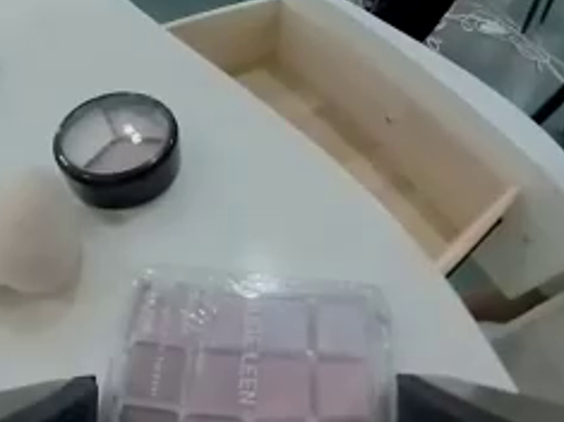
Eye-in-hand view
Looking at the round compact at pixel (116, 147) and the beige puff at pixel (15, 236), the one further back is the round compact.
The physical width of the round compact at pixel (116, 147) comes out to 2 in.
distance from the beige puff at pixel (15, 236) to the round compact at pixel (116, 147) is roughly 2 in
